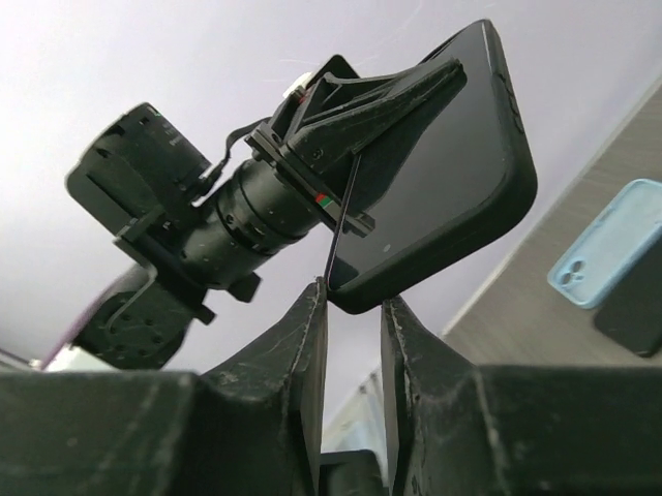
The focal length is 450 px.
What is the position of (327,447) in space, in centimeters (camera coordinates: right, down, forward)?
(-0.5, 33.1, 73.8)

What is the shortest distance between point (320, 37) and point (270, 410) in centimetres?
58.0

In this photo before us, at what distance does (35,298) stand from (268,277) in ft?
1.053

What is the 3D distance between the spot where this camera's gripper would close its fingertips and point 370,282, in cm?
1.8

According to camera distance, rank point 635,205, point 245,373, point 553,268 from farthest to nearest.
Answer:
point 553,268 > point 635,205 > point 245,373

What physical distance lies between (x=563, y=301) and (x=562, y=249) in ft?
0.255

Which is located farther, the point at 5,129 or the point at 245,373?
the point at 5,129

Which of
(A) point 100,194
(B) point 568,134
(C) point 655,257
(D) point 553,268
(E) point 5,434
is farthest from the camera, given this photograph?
(B) point 568,134

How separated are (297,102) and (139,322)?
0.554 feet

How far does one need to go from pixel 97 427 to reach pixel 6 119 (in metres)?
0.680

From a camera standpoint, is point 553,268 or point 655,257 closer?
point 655,257

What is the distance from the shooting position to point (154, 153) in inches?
10.61

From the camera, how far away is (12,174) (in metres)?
0.594

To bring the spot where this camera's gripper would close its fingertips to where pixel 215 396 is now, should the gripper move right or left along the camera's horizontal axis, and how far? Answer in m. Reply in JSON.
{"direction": "left", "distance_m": 0.019}

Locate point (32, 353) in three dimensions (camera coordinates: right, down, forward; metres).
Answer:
(-0.431, 0.154, 0.677)

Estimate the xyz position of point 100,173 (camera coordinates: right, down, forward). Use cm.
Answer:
(-13.3, -4.4, 26.9)

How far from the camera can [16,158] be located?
1.928 ft

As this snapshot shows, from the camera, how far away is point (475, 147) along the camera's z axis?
0.129 meters

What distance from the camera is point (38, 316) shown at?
2.162ft

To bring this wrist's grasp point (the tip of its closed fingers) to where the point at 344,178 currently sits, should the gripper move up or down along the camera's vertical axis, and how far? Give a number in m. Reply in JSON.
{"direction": "up", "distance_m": 0.051}

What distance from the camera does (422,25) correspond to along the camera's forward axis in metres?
0.571

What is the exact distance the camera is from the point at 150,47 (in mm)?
556

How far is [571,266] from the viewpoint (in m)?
0.494

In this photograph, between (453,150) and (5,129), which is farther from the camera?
(5,129)

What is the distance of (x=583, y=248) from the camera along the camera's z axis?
0.491m

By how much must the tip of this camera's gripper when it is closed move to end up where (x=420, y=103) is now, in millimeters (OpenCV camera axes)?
(30, -79, 39)

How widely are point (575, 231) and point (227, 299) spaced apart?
19.06 inches
